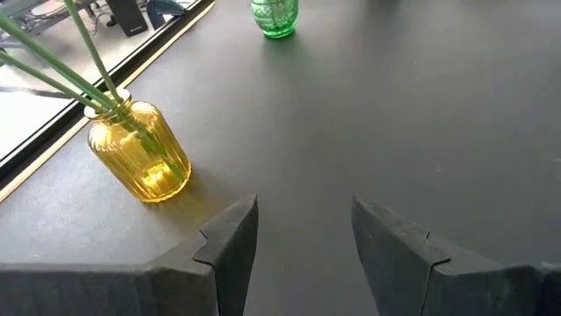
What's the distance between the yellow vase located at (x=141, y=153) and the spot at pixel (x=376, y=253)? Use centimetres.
roughly 21.6 centimetres
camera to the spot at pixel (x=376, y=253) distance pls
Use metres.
roughly 0.085 metres
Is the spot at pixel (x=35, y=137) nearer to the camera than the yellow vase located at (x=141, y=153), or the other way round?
the yellow vase located at (x=141, y=153)
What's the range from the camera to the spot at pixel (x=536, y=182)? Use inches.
roughly 8.9 inches
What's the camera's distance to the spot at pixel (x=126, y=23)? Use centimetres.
roughly 336.9 centimetres
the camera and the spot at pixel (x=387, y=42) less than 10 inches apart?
no
